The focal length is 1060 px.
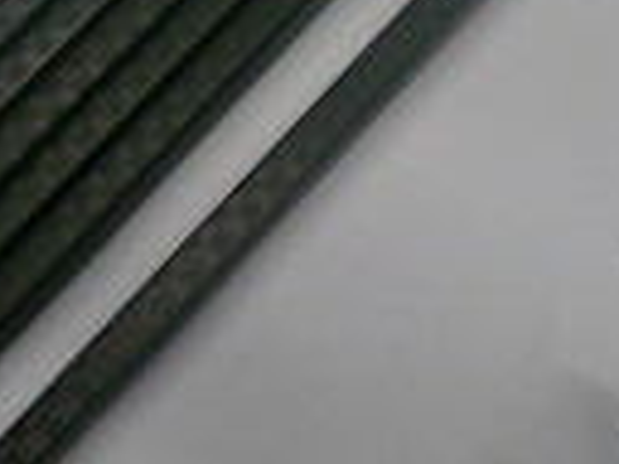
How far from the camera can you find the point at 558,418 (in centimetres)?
11.5

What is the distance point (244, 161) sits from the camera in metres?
0.12

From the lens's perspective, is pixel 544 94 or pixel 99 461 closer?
pixel 99 461

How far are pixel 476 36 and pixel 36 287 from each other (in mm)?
65

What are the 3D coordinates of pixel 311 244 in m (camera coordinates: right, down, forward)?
(0.000, 0.002, 0.121)

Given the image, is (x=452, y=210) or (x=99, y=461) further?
(x=452, y=210)

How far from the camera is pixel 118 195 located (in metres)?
0.12

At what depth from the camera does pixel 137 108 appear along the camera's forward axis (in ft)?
0.40

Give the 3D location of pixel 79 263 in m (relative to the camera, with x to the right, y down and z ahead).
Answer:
(-0.025, 0.003, 0.114)

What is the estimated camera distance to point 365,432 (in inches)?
4.36

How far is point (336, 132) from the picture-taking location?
0.13m

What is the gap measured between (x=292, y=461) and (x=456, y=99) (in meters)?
0.05

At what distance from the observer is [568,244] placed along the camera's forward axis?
12.6 centimetres

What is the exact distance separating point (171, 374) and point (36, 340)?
0.050 feet

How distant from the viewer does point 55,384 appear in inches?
4.18

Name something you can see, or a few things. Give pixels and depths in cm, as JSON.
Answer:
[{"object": "long black carbon-fibre square rods", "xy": [70, 171], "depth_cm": 11.7}]
